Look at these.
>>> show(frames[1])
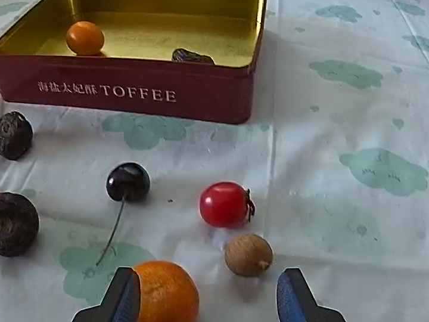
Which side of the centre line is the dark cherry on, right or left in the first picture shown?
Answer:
Left.
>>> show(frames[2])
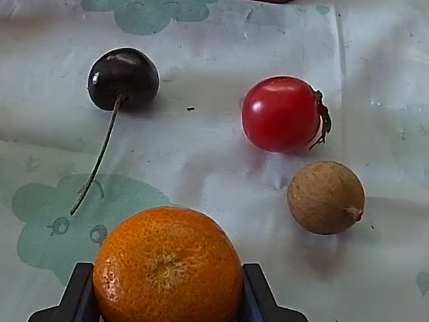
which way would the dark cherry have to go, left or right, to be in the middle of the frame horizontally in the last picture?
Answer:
Right.
